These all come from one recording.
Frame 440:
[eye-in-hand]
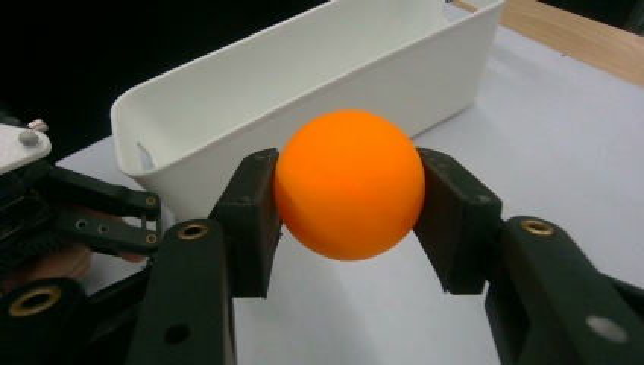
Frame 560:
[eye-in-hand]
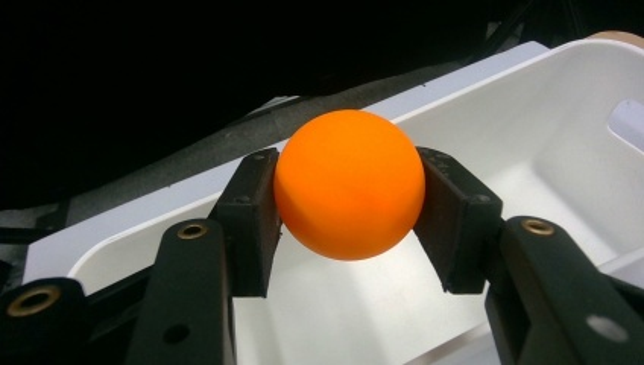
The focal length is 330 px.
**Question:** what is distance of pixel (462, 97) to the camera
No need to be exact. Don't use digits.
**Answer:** sixteen centimetres

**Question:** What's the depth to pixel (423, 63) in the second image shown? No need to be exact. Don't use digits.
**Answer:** one hundred twenty-seven centimetres

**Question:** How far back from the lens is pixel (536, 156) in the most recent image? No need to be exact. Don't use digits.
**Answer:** twenty-three centimetres

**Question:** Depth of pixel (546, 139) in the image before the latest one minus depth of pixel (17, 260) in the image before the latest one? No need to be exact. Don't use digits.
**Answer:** nine centimetres

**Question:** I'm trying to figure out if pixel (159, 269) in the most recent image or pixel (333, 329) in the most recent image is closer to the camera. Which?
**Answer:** pixel (159, 269) in the most recent image

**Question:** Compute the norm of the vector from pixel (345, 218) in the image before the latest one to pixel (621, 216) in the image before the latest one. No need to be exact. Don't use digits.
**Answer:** twenty-three centimetres

